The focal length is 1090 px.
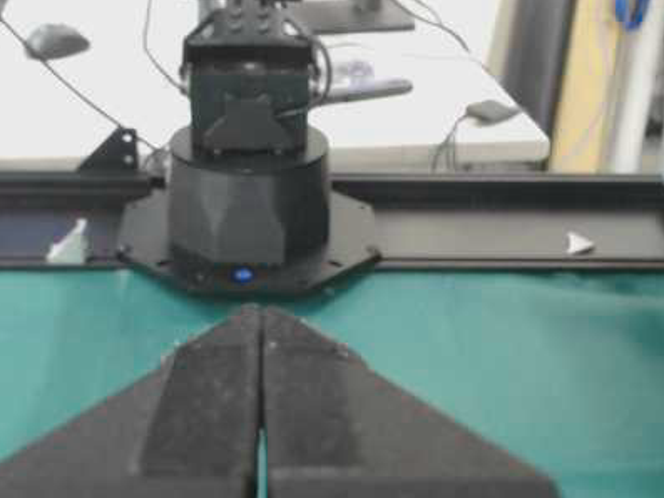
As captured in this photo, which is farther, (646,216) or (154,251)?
(646,216)

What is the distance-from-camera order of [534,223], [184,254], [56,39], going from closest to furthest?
1. [184,254]
2. [534,223]
3. [56,39]

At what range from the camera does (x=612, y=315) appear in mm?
797

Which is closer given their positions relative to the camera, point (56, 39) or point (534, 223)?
point (534, 223)

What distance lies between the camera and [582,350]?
2.461 feet

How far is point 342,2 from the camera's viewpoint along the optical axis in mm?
1608

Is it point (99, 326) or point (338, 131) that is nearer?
point (99, 326)

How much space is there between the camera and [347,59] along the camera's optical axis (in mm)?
1376

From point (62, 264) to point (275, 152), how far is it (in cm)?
18.7

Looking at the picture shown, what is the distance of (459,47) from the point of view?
1.45 meters

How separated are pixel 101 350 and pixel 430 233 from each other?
315 millimetres

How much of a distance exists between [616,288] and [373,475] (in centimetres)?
76.9

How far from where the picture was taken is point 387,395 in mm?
116

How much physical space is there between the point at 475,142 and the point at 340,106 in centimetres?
16.3

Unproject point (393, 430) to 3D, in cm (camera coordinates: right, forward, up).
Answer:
(0.6, 10.6, -1.8)

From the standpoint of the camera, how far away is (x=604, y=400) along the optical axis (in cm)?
69.5

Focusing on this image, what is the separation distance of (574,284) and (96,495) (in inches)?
30.49

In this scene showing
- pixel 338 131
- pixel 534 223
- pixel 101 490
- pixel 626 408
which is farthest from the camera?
pixel 338 131

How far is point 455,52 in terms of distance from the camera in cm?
142.5

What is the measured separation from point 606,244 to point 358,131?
0.33m

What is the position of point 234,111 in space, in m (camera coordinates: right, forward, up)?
(-0.066, 0.740, 0.093)

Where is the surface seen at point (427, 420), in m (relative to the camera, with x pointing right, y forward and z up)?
(0.010, 0.109, -0.017)

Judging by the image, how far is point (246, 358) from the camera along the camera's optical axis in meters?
0.13
